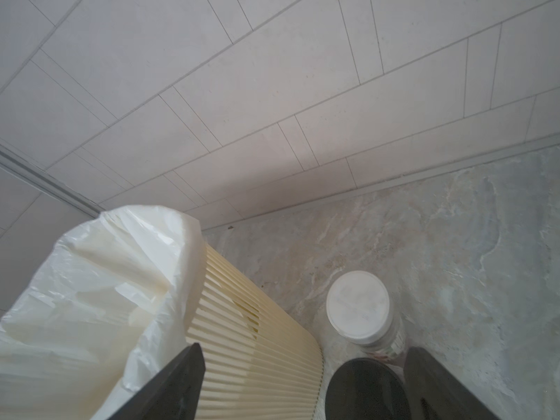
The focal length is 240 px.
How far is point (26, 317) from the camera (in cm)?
24.5
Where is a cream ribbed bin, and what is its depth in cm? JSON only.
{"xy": [262, 356], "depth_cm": 23.1}
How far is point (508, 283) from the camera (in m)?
0.322
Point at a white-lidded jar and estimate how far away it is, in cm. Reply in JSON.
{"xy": [363, 316], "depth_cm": 22.2}
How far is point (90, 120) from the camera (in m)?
0.464
